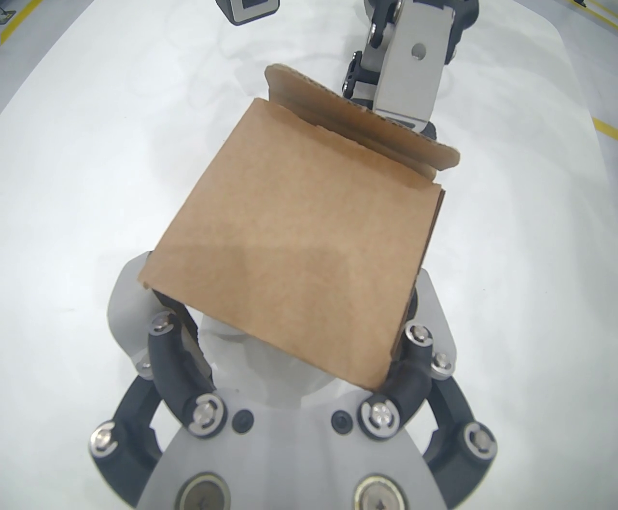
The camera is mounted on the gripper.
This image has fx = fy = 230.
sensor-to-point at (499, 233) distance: 18.1 centimetres.
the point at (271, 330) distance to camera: 6.7 centimetres.
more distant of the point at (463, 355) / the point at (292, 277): The point at (463, 355).
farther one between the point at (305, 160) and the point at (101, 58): The point at (101, 58).
